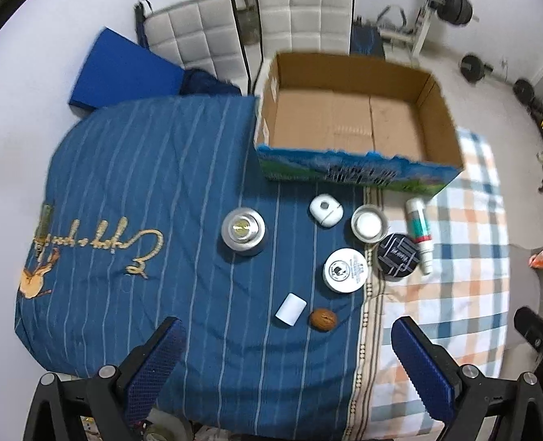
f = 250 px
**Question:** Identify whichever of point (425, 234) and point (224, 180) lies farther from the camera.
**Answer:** Point (224, 180)

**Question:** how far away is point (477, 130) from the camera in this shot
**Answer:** 1.238 m

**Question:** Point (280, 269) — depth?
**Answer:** 0.396 m

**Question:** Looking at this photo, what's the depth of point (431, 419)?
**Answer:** 0.274 m

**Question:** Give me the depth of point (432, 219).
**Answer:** 0.391 m

